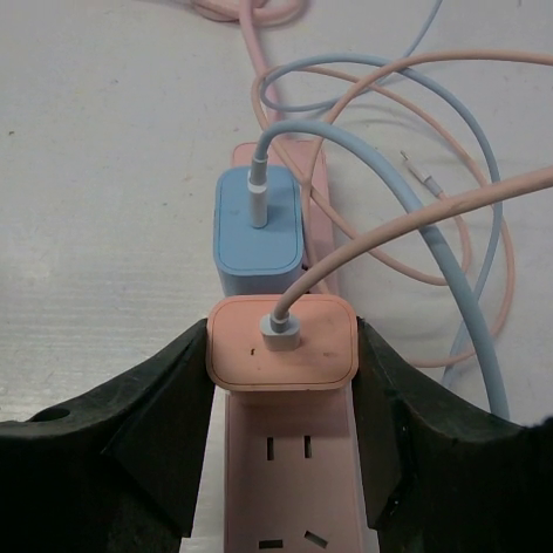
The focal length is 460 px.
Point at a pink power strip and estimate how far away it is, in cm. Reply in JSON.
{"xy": [294, 498], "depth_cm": 14.7}
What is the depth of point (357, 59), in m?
0.274
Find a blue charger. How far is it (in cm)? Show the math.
Position in the image: (258, 260)
Edge pixels: (213, 231), (301, 231)
Size in pixels = 301 - 213 = 88 px
True size ≈ 2.7 cm
Distance = focal length · true size / size in pixels = 460 · 2.7 / 88 = 14.1 cm
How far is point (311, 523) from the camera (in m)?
0.144
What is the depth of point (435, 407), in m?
0.082
